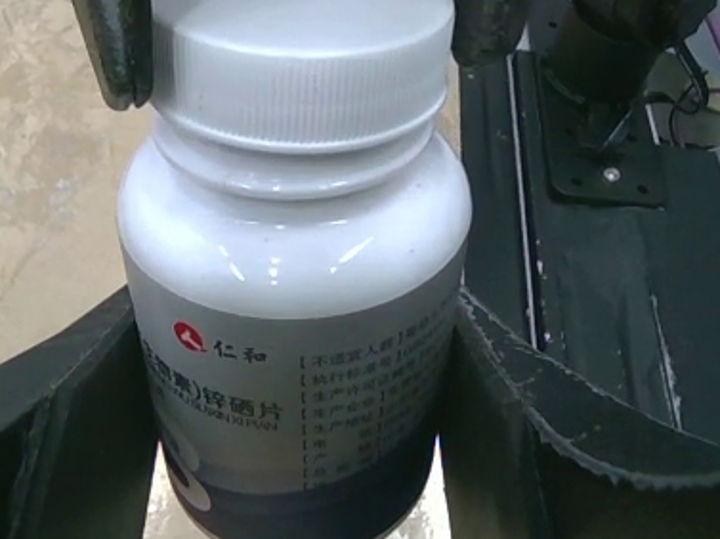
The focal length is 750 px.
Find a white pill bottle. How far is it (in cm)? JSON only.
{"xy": [295, 199], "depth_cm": 8.6}
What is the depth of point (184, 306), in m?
0.091
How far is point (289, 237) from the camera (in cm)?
8.8
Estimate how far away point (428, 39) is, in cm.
8.4
